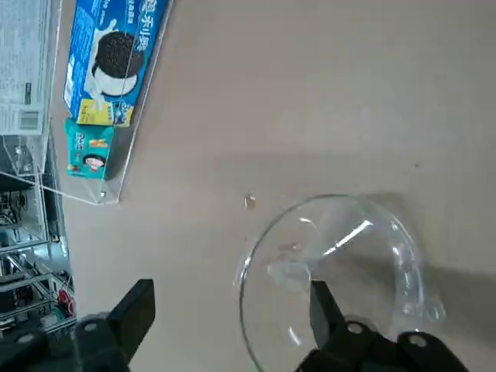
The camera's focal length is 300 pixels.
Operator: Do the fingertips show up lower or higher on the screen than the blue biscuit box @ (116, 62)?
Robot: lower
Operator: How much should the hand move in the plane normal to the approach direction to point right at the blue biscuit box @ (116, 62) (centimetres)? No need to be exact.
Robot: 14 cm left / 17 cm up
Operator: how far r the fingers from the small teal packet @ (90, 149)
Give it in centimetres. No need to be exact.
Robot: 31 cm
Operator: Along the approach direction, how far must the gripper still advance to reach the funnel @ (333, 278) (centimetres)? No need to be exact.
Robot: 6 cm
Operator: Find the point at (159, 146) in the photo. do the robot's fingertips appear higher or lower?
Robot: lower
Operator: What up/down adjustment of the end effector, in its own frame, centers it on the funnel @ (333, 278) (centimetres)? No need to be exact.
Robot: 2 cm down
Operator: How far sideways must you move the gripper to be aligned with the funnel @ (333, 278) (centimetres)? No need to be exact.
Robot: 7 cm right
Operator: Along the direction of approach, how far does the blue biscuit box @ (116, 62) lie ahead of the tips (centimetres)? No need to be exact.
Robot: 18 cm
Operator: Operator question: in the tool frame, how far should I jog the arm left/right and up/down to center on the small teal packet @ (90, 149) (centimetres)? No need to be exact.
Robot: 20 cm left / 7 cm up
